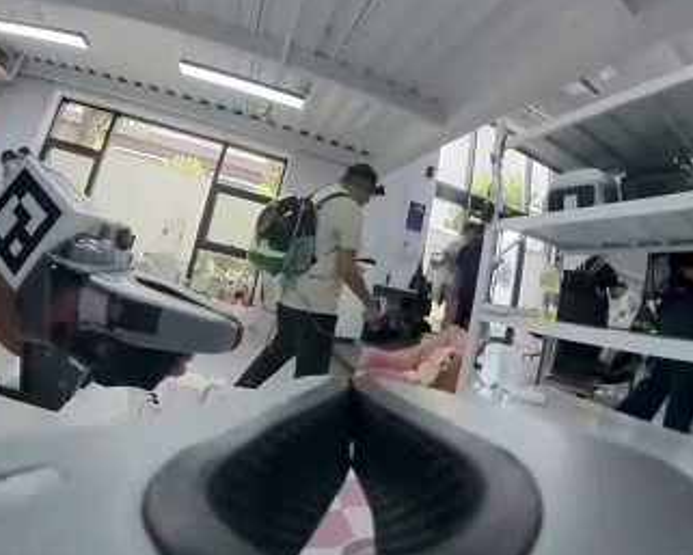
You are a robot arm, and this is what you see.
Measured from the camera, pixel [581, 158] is 145.5 centimetres away.
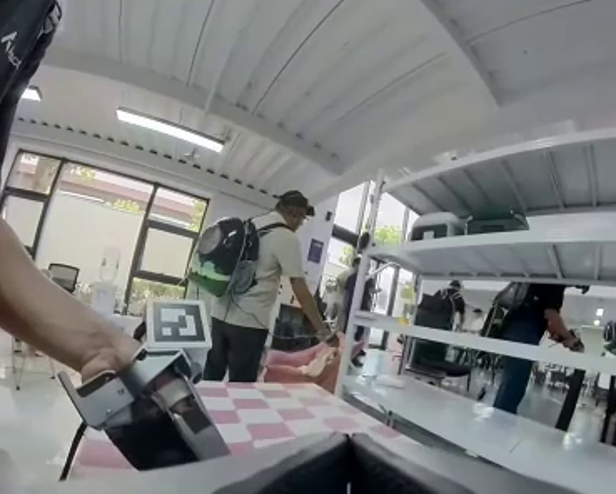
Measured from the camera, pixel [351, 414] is 55.0 centimetres away.
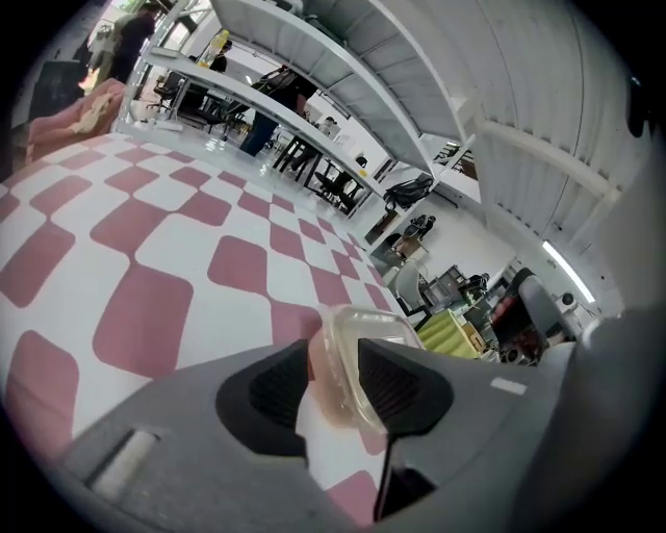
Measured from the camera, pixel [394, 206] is 111.0 centimetres away.
